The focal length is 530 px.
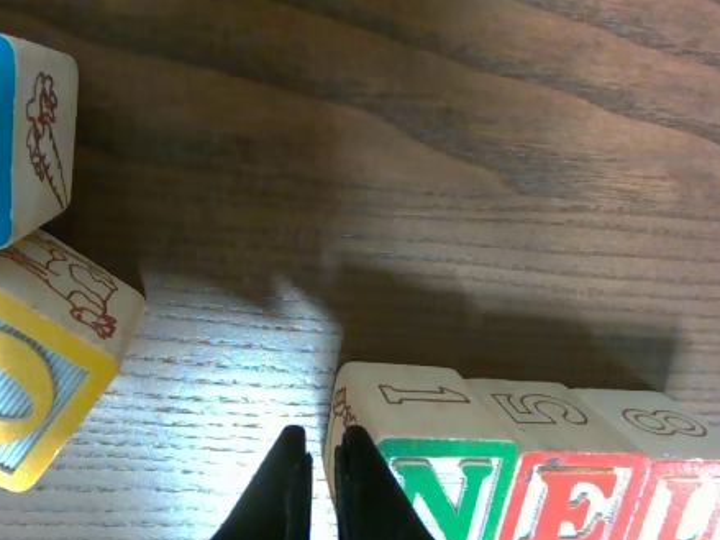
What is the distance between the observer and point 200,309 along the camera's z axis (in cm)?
11.2

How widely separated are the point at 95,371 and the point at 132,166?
4.2cm

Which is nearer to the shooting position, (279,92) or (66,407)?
(66,407)

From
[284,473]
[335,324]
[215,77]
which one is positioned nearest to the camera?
[284,473]

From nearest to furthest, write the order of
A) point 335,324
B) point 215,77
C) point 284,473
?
1. point 284,473
2. point 215,77
3. point 335,324

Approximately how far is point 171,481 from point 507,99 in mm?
115

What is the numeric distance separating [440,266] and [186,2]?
0.245ft

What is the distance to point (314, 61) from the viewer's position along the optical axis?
0.103 m

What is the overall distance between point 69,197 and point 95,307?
0.080 ft

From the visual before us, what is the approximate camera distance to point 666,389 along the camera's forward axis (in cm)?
14.9

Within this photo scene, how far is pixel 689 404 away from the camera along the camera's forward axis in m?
0.152

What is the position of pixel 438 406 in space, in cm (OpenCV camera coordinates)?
(1.6, 2.8, 11.1)

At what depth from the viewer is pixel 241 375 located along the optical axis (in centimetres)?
11.9

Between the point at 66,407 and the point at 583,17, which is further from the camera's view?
the point at 583,17

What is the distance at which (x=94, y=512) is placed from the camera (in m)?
0.120

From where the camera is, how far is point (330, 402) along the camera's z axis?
0.413 ft

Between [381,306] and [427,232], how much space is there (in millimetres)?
19

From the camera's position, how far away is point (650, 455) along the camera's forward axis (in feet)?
0.371

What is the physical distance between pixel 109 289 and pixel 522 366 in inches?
3.85

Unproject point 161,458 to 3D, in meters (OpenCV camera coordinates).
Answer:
(-0.046, 0.044, 0.120)

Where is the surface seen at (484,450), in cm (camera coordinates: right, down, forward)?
(2.3, 3.4, 10.2)

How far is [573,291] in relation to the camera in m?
0.133
